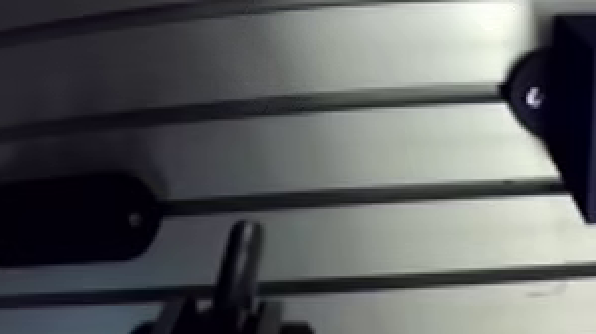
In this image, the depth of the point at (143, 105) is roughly 15 inches.
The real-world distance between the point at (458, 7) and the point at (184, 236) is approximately 7 inches.
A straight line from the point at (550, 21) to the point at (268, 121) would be 6 inches long.
